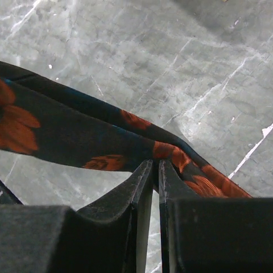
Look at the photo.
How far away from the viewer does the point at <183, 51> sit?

143 millimeters

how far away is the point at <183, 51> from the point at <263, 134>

66 millimeters

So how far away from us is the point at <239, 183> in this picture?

136 millimeters

